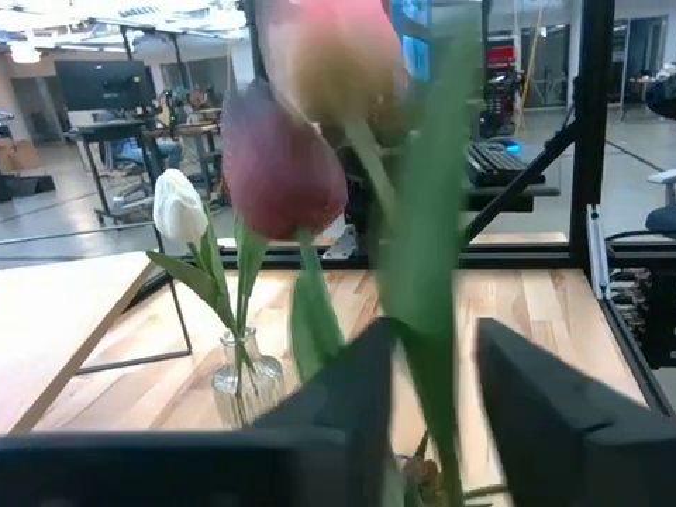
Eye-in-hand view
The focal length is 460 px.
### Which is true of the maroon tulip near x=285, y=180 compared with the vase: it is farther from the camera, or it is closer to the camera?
closer

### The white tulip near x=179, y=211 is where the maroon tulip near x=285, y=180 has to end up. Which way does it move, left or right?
left

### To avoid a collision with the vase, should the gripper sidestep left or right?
right

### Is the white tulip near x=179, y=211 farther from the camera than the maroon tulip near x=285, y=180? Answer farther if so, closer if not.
farther

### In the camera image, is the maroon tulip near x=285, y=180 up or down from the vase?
up

